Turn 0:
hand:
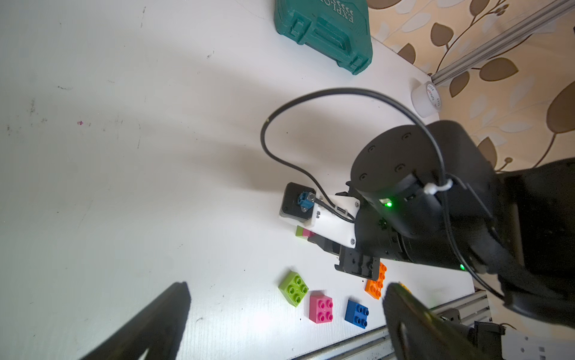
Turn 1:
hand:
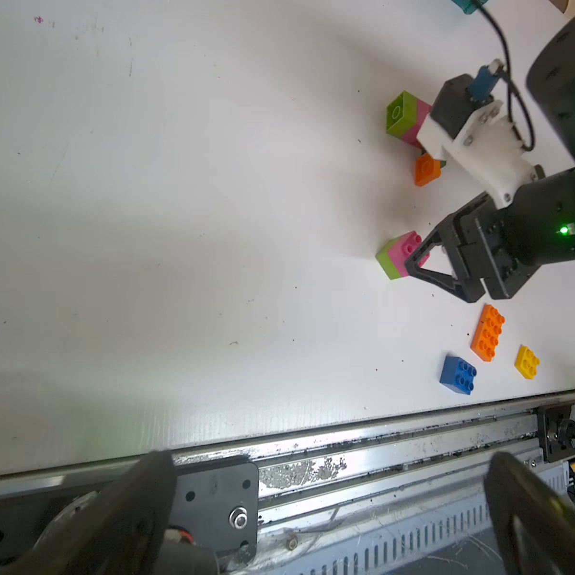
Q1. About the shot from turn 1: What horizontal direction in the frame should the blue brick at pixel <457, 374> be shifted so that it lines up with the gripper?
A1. Left

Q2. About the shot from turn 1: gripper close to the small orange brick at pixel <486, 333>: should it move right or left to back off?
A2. Left

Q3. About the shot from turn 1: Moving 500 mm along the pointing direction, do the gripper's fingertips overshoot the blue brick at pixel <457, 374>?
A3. Yes

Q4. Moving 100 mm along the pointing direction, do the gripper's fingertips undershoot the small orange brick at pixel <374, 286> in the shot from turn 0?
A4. Yes

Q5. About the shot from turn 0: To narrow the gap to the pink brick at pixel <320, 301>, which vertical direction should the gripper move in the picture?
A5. Down

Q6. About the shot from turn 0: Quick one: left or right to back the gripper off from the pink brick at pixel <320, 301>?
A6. Left

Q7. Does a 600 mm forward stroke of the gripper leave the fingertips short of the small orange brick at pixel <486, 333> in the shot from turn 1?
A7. No

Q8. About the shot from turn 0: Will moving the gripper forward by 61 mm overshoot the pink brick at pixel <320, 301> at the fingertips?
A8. No

